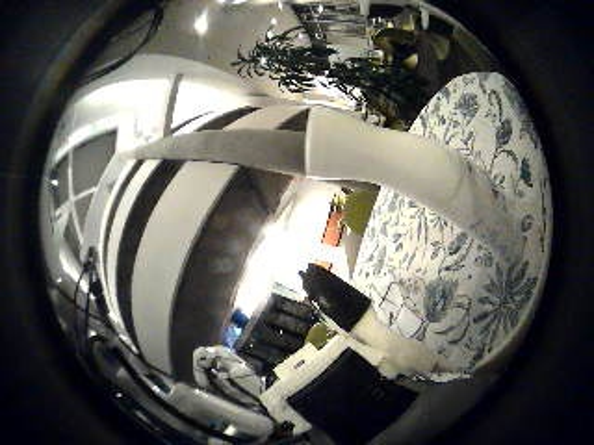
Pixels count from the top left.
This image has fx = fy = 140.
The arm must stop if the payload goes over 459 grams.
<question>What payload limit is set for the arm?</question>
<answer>459 grams</answer>
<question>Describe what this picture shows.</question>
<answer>A fisheye view of an indoor space shows a white panel with blue-grey flowers, leafy green plants, curved light and dark bands, dark objects and some cables.</answer>
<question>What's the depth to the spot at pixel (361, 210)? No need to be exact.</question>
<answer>1.3 m.</answer>
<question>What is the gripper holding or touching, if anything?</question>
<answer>Nothing that can be seen</answer>
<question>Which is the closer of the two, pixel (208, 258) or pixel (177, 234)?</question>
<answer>Pixel (177, 234).</answer>
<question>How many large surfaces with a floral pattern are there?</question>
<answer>One</answer>
